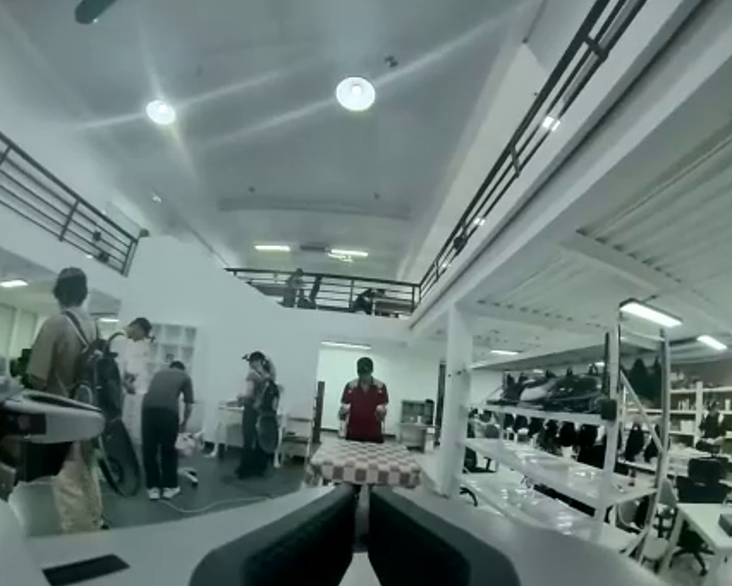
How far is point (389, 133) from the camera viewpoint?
15.102 ft

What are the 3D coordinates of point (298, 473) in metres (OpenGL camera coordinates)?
(-0.903, -2.306, -2.771)

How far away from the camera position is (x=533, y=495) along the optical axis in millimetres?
1664

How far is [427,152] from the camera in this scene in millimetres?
4880

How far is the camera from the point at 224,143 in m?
4.768

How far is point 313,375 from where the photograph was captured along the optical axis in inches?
150.40

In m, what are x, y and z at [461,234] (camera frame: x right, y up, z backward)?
(1.425, 0.916, -3.885)

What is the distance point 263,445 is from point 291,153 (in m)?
5.374

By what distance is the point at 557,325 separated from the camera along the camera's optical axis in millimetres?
3771

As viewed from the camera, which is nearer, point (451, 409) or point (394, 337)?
point (451, 409)

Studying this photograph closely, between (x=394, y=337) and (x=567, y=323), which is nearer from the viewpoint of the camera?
(x=567, y=323)

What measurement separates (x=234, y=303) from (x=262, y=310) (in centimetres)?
47.6

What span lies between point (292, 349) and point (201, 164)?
4.681 m

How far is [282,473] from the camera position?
105.94 inches

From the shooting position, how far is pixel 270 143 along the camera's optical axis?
193.22 inches

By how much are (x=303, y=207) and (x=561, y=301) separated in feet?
20.202

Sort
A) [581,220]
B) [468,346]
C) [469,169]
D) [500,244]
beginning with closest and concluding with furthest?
[581,220] → [500,244] → [468,346] → [469,169]

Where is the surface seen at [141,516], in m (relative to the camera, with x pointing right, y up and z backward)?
(-1.792, -1.607, -1.126)

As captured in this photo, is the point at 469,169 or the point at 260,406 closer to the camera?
the point at 260,406

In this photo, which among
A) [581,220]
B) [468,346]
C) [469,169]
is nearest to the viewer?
[581,220]

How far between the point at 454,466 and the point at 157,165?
7.623 m

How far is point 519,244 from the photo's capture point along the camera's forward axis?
1897 mm

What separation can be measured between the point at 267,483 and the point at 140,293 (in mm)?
4015
